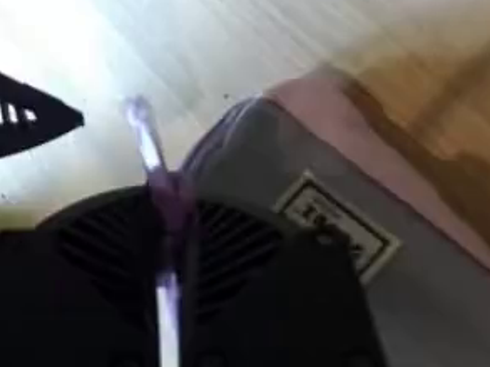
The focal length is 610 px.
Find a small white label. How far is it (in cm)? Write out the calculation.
Pixel: (310, 205)
Edges: (291, 187), (383, 262)
Size in the image = √((383 − 291)² + (262 − 187)²) = 119 px
Physical size ≈ 4.0 cm
Distance from the camera = focal length × physical size / size in the image = 610 × 4.0 / 119 = 20.5 cm
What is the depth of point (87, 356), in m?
0.115
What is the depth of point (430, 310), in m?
0.204
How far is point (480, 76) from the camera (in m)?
0.219
